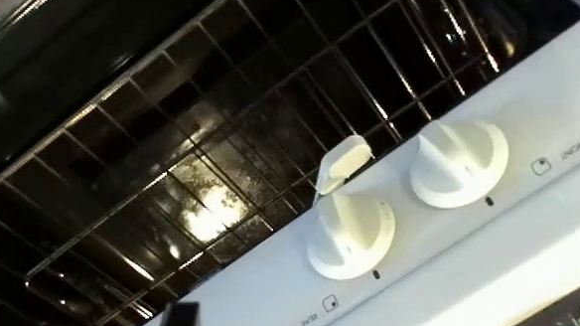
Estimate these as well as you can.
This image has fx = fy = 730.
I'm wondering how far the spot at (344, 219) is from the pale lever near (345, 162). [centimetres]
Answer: 5.5 centimetres
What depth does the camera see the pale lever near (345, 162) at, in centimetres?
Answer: 47.4 centimetres
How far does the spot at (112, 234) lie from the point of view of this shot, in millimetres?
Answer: 948 millimetres
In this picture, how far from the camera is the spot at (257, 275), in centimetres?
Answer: 47.8 centimetres
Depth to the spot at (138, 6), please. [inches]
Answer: 31.2 inches
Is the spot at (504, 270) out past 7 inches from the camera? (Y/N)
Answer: Y
